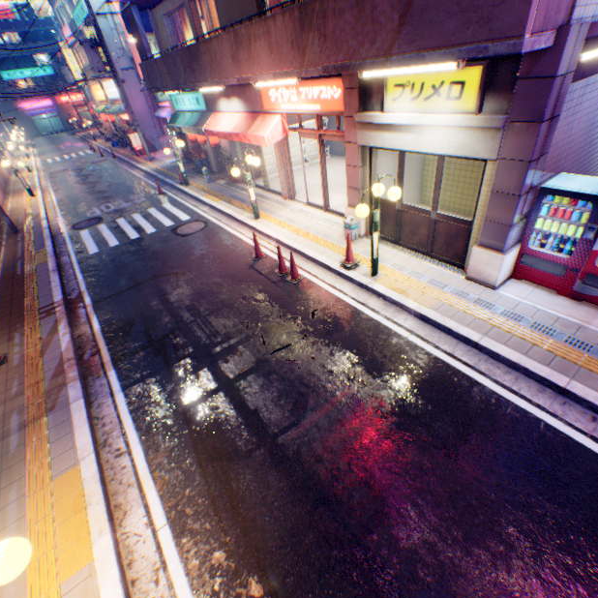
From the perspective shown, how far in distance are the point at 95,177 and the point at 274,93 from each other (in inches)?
766

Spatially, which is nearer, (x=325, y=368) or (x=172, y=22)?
(x=325, y=368)

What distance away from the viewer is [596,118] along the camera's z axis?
6.58 metres

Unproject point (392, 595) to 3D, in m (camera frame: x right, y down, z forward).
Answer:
(1.02, 3.23, 3.32)

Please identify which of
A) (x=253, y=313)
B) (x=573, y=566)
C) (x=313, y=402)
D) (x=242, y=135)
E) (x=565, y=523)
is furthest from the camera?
(x=242, y=135)

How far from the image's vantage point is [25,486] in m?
4.68

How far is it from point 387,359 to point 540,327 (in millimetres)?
2895

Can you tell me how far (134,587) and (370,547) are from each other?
9.34 ft

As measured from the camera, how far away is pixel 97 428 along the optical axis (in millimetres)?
5557

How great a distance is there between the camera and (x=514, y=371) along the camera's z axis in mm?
5287

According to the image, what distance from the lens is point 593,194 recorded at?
17.0ft

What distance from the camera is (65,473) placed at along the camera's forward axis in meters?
4.74

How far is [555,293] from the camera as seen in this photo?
6338 mm

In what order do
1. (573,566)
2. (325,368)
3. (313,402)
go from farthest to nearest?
(325,368) → (313,402) → (573,566)

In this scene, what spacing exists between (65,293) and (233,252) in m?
5.24

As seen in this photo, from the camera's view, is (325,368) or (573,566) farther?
(325,368)

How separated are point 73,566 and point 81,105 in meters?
79.3

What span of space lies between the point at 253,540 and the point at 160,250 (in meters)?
9.90

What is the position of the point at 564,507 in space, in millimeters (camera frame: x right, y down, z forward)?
(3247, 2549, 3716)

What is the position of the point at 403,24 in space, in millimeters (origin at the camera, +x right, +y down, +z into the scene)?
(1691, -4407, 4998)

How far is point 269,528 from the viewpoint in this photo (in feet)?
13.1

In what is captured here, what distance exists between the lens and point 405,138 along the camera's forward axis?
22.4ft

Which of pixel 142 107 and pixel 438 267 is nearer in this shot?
pixel 438 267
